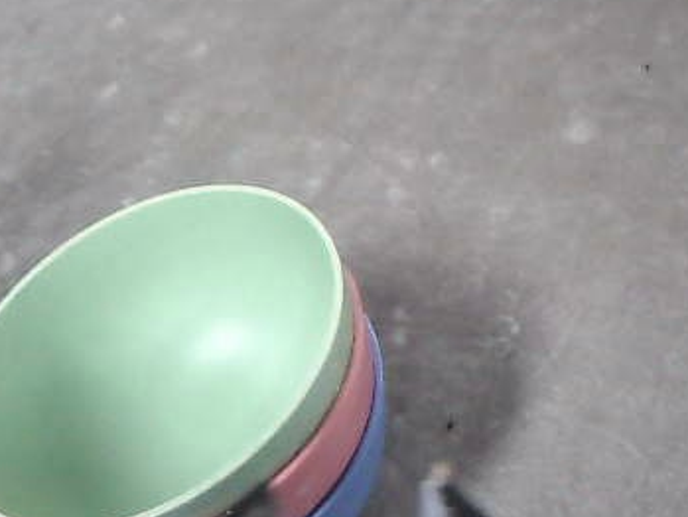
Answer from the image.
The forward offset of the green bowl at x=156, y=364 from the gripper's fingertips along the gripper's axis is 24 cm.
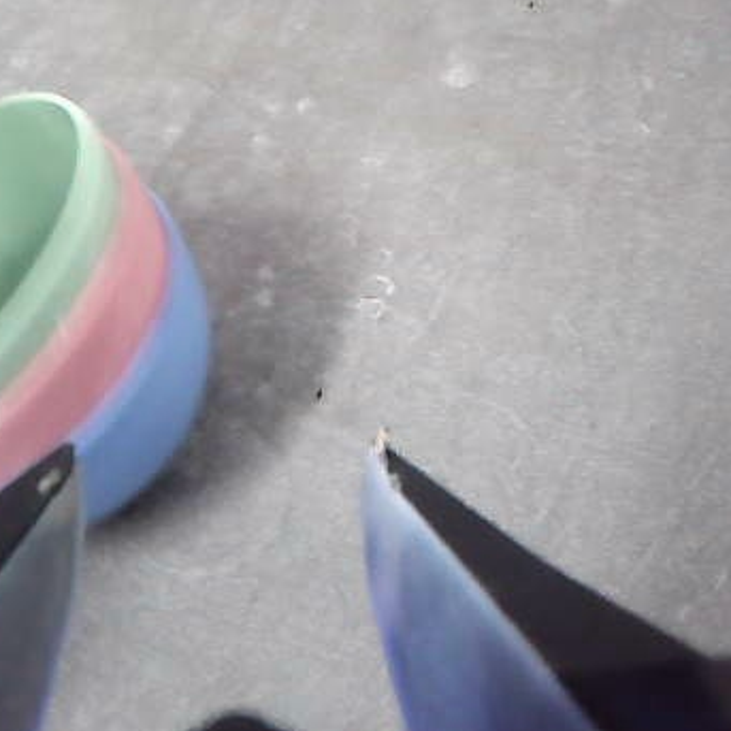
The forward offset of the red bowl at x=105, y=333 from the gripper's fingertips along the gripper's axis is 15 cm.
